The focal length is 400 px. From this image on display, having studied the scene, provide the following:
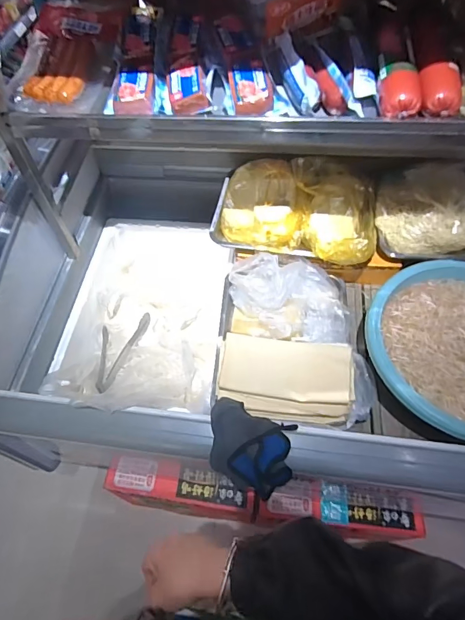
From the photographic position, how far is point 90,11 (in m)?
0.821

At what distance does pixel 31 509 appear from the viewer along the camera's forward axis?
1.334 m

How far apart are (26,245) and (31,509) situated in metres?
0.979

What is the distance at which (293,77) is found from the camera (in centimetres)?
65.6

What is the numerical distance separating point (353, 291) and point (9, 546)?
1357 millimetres

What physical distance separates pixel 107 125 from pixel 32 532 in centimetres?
131.6

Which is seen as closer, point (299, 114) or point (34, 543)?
point (299, 114)

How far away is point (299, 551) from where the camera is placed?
14.61 inches

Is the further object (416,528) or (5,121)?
(416,528)

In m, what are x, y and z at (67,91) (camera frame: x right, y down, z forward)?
(-0.300, -0.396, 0.709)

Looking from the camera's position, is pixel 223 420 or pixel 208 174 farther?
pixel 208 174

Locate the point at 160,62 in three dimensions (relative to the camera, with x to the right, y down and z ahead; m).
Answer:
(-0.130, -0.444, 0.710)

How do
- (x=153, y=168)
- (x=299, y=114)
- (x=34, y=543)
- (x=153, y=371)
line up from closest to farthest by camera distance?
(x=299, y=114) < (x=153, y=371) < (x=153, y=168) < (x=34, y=543)

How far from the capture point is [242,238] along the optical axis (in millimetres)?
963

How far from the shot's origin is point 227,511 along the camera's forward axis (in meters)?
1.024

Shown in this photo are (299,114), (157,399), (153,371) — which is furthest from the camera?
(153,371)

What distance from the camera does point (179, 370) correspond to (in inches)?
38.75

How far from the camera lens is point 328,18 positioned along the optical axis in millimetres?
701

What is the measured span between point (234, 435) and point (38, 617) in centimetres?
107.6

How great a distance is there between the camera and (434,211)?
0.918m

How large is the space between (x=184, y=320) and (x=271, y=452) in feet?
1.597

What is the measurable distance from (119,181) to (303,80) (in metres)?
0.702

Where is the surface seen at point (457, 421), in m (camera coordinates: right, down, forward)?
(0.387, 0.193, 0.722)
